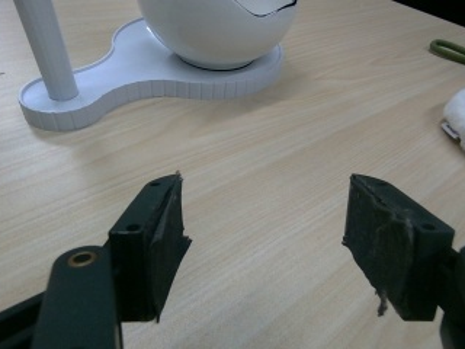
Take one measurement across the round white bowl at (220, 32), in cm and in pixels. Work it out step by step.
Physical size: about 10.3 cm
Edge pixels: (156, 34), (284, 34)
Size in pixels = 284 - 156 = 128 px
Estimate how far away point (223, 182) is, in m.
0.202
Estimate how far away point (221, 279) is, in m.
0.155
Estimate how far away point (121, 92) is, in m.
0.246
